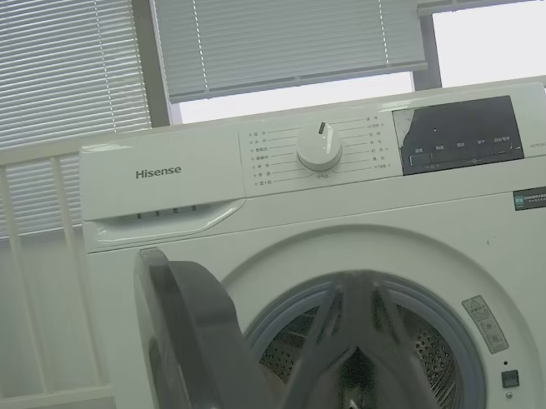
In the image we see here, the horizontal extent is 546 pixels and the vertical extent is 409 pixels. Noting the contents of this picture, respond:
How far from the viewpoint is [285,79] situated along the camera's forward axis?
1.420 m

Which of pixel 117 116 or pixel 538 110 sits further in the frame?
pixel 117 116

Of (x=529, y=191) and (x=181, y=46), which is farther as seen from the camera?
(x=181, y=46)

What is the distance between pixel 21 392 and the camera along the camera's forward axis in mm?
1362

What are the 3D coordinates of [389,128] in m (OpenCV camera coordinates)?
(0.146, -0.095, 0.498)

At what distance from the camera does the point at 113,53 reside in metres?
1.452

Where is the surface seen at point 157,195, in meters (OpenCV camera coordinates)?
(-0.140, -0.010, 0.544)

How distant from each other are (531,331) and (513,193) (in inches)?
6.96

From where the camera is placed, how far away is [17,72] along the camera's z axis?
4.906ft

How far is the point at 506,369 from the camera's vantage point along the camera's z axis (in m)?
0.478

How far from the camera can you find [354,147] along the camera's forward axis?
0.505m

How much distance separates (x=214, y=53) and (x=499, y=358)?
4.256ft

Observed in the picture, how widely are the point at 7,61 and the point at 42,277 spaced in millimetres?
735

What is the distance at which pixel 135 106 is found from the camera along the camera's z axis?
4.759 ft

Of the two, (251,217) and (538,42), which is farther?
(538,42)

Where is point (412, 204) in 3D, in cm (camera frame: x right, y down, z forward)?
(17.1, 0.0, 48.3)

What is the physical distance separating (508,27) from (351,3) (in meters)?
0.559

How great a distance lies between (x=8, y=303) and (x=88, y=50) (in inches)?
32.50

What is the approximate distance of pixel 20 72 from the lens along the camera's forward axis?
149.4 cm

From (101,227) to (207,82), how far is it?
3.316ft

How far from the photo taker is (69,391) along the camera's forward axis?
4.375 ft
